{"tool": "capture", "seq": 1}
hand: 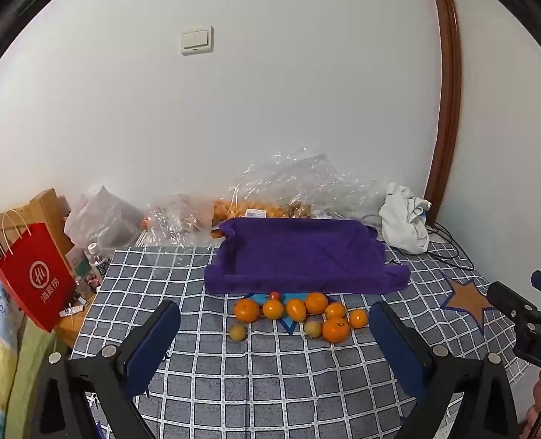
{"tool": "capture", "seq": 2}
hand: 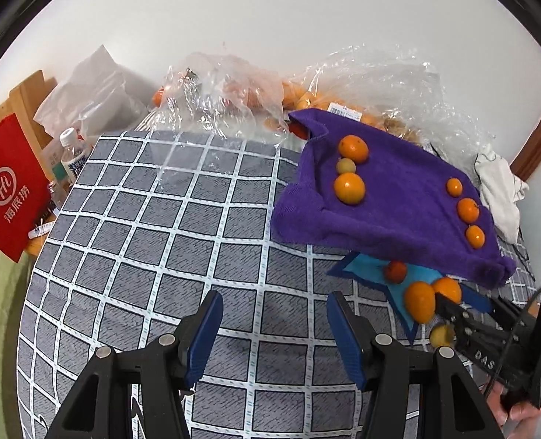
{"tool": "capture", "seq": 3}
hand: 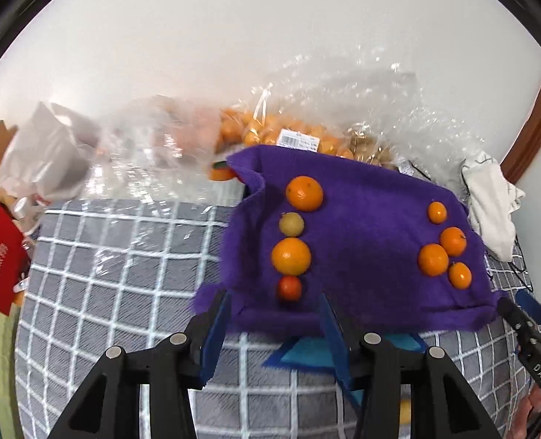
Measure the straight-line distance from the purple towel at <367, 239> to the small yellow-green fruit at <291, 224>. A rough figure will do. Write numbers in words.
nine centimetres
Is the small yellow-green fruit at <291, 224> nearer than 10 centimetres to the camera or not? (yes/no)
no
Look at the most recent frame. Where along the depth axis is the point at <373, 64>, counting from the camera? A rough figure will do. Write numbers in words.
twenty-eight centimetres
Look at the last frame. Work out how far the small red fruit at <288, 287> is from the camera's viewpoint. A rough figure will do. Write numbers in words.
eighteen centimetres
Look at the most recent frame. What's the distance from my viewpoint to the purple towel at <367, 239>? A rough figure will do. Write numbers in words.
twenty-four centimetres
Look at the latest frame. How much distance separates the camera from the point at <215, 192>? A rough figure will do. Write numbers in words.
twenty-seven centimetres
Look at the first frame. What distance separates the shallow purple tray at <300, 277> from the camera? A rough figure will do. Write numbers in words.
thirty-nine centimetres
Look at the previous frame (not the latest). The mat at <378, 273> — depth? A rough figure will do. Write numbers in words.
twenty centimetres
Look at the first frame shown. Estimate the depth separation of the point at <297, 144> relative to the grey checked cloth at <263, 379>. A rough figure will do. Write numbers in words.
thirty-seven centimetres
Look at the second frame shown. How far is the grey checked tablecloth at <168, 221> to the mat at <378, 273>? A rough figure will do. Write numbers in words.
twenty-one centimetres
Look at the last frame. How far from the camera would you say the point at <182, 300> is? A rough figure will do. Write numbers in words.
eighteen centimetres
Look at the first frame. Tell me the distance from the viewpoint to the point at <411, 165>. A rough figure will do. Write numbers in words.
sixty-six centimetres
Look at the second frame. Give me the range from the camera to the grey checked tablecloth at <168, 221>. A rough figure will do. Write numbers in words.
twenty centimetres
